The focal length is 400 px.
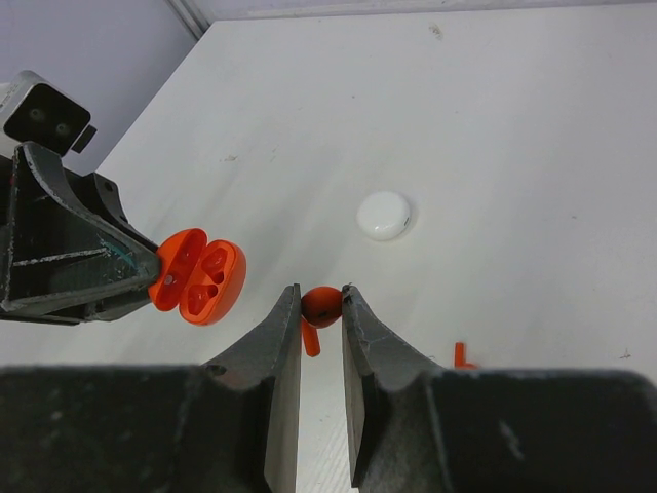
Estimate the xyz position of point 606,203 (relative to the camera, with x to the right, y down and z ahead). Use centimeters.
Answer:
(21.3, -3.4, 30.4)

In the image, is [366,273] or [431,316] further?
[366,273]

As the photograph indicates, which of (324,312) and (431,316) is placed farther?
(431,316)

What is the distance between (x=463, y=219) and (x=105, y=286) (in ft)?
0.899

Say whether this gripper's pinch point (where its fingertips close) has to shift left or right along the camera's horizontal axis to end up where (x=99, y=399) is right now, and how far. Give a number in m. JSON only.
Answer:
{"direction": "left", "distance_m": 0.017}

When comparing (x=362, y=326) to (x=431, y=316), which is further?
(x=431, y=316)

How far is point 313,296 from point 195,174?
439 millimetres

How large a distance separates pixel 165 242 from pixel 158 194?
0.368 meters

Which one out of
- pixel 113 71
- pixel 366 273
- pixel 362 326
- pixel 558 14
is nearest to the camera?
pixel 362 326

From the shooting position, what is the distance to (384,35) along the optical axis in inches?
20.20

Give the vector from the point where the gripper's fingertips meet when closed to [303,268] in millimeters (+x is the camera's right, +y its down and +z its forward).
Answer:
(-22, 3, 238)

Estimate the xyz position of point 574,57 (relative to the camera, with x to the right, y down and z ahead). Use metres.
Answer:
(0.236, -0.183, 0.381)

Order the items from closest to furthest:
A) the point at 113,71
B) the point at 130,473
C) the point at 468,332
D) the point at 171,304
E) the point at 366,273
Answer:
the point at 130,473
the point at 171,304
the point at 468,332
the point at 366,273
the point at 113,71

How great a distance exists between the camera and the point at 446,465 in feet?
0.105

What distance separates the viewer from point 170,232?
49.2cm

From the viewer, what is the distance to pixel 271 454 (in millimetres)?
62

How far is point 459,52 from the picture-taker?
44.4 cm

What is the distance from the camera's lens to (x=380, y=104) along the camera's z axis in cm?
45.6

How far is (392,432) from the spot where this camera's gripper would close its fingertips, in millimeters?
98

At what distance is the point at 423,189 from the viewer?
0.376m

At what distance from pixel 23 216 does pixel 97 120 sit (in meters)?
0.543

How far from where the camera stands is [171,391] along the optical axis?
1.29 inches

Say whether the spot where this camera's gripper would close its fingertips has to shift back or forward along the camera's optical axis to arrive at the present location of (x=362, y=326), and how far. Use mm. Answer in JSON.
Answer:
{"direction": "back", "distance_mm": 47}

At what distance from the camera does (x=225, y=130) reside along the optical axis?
0.550 meters

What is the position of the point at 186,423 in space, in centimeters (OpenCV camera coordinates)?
(-1.1, 1.4, 3.2)

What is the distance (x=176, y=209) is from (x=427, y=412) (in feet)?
1.706
